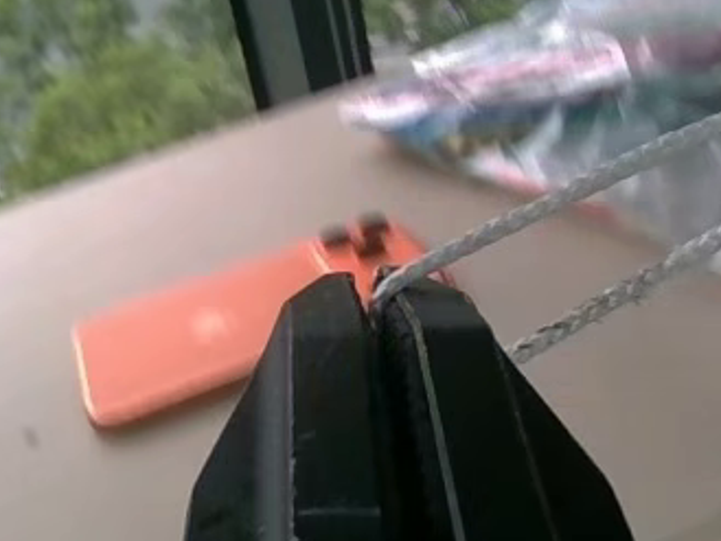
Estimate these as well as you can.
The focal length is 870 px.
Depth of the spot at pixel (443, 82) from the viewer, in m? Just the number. 0.489
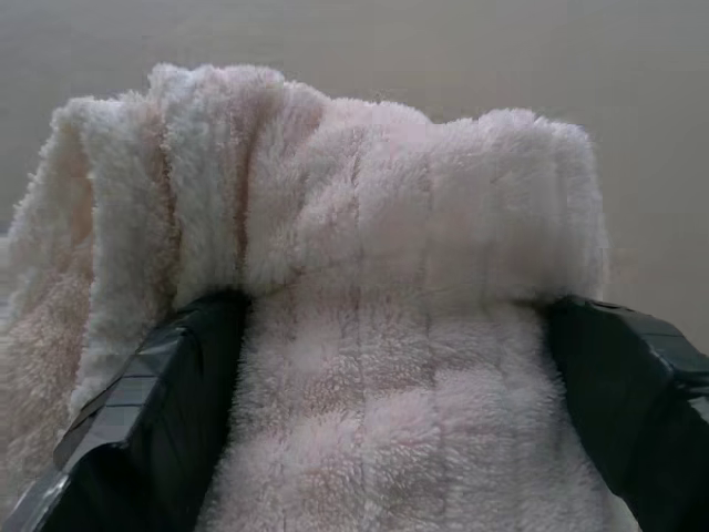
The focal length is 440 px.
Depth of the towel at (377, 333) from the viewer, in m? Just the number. 0.083
